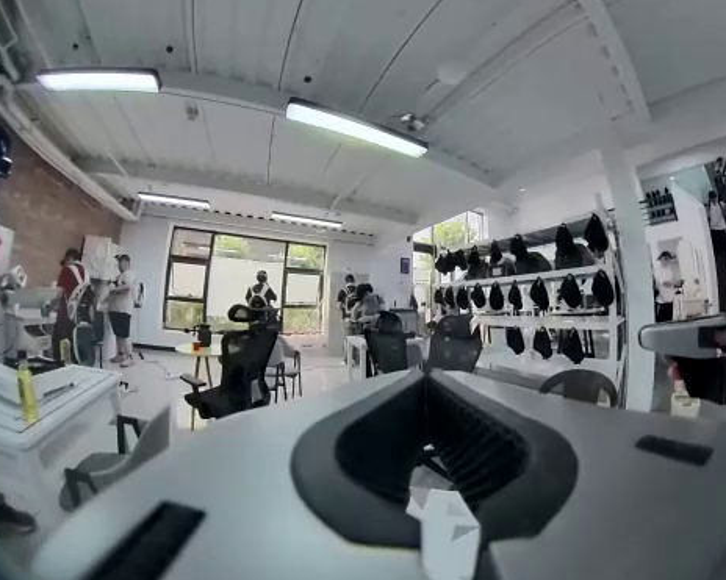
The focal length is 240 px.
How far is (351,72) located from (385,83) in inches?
11.00

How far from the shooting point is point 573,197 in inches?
170.69

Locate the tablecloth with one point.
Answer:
(443, 537)

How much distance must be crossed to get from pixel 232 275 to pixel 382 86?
13.948 feet

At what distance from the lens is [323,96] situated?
63.42 inches

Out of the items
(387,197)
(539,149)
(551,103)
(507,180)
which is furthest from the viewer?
(387,197)

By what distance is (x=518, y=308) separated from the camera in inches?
69.36

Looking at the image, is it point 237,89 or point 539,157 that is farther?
point 539,157

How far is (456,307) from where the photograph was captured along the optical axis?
98.84 inches

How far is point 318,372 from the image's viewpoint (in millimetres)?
3852

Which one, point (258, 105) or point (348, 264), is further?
point (348, 264)

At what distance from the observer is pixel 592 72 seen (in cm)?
74.6

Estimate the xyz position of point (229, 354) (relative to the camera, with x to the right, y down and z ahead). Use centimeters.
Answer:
(-85.7, 41.6, 147.9)

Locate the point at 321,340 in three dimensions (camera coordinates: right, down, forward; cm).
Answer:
(-85.9, 102.8, 495.9)

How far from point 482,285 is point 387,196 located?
213.9cm

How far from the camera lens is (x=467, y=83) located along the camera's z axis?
4.142ft

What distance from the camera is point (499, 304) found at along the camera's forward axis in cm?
195.6

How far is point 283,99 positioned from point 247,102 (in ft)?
0.962
